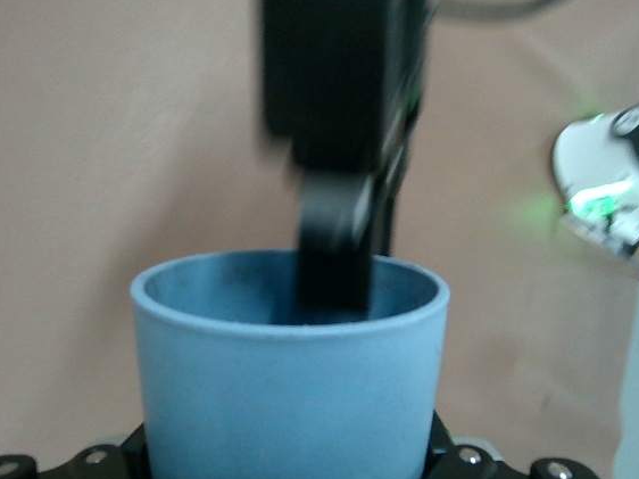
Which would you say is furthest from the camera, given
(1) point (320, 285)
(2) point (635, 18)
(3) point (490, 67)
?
(2) point (635, 18)

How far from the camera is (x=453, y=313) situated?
57.3 centimetres

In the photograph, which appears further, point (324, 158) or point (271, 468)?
point (324, 158)

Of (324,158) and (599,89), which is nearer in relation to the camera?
(324,158)

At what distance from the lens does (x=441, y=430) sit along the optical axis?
121 millimetres

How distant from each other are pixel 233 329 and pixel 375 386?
0.033 m

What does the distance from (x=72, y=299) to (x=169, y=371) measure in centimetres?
37.5

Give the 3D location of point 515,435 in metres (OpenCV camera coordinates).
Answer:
(0.265, 0.265, 0.579)

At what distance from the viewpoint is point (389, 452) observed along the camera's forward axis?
101mm

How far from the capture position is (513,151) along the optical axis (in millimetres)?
664

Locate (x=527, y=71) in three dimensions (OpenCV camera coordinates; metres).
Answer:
(0.333, -0.269, 0.704)

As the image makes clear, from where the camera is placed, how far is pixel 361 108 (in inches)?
4.63

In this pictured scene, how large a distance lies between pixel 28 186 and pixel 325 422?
1.417ft

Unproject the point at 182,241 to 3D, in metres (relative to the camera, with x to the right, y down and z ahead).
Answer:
(-0.142, 0.003, 0.458)

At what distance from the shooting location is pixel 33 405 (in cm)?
38.5

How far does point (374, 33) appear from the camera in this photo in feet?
0.358

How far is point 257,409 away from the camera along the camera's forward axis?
0.089 m

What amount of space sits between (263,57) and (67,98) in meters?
0.409

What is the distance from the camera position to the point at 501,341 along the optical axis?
597mm

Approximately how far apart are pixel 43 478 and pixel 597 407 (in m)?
0.752

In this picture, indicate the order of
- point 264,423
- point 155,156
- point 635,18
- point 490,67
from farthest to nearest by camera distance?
1. point 635,18
2. point 490,67
3. point 155,156
4. point 264,423

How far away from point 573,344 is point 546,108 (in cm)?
37.4

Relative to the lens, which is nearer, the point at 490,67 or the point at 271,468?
the point at 271,468
